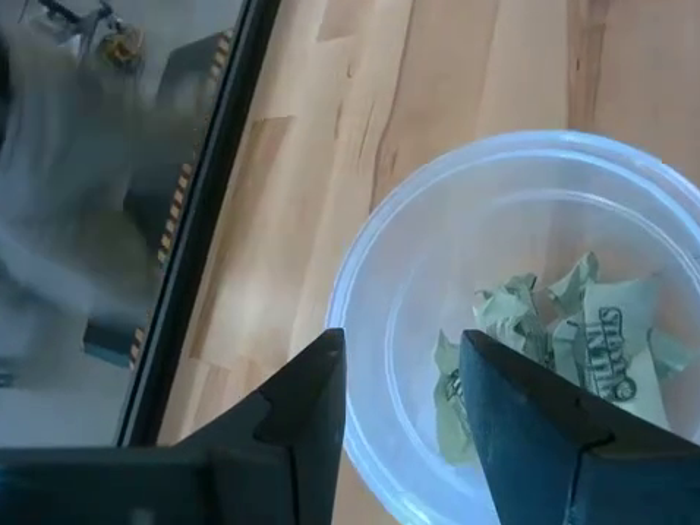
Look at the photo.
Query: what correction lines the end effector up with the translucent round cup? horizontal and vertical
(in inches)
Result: Right: 1.7 in, up: 1.1 in.
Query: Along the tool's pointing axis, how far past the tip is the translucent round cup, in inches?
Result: Approximately 1.7 in.
